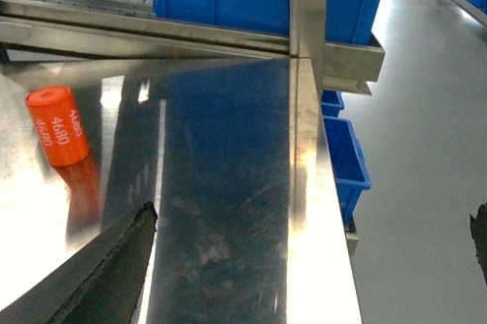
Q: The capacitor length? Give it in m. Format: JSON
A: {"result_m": 0.091}
